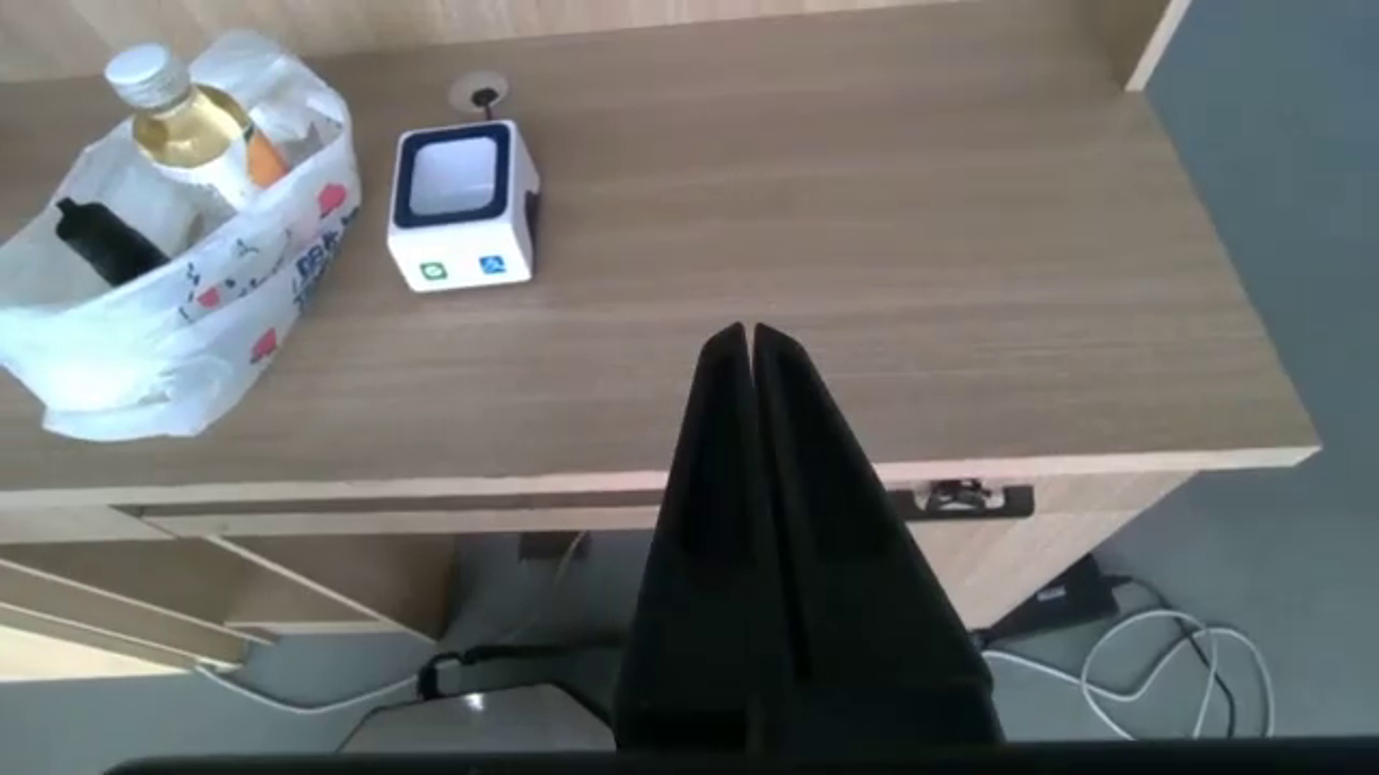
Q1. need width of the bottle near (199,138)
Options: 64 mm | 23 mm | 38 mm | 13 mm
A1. 64 mm

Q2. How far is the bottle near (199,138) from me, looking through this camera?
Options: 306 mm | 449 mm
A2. 449 mm

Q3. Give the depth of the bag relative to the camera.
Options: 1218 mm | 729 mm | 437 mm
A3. 437 mm

